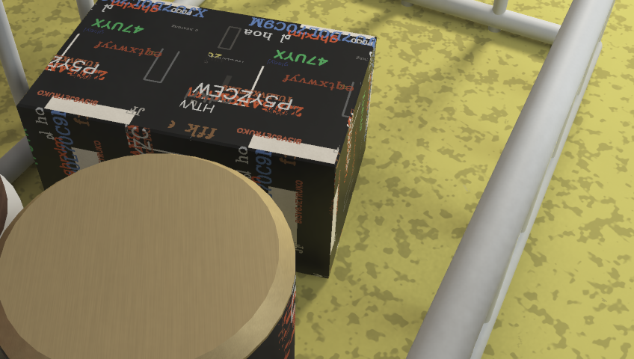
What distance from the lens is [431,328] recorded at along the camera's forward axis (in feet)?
0.498

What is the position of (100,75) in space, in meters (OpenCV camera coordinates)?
(-0.083, -0.040, 0.298)

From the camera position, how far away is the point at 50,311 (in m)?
0.174

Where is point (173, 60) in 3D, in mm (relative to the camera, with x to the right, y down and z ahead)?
(-56, -46, 305)

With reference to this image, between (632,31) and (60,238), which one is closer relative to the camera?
(60,238)

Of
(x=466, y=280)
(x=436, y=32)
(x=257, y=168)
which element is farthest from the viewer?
(x=436, y=32)

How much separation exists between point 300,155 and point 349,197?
0.071 meters

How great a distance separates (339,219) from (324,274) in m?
0.023

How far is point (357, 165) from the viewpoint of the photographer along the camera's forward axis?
0.346 meters

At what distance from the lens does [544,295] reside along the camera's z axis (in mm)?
315

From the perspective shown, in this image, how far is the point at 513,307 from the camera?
31.0 centimetres

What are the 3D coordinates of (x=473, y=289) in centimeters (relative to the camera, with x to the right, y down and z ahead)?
(3.2, 2.2, 15.8)

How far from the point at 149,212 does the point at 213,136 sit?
0.086 metres

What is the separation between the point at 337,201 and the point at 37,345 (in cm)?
14.6

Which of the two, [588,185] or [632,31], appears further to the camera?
[632,31]

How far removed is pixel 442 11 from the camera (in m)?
0.442

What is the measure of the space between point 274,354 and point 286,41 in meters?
0.162

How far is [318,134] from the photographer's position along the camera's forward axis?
0.915 ft

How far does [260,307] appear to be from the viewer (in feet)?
0.579

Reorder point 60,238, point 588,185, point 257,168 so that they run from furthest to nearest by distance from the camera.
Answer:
point 588,185, point 257,168, point 60,238

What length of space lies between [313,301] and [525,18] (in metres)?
0.212

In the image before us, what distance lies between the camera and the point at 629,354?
0.975ft

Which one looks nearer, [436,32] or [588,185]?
[588,185]
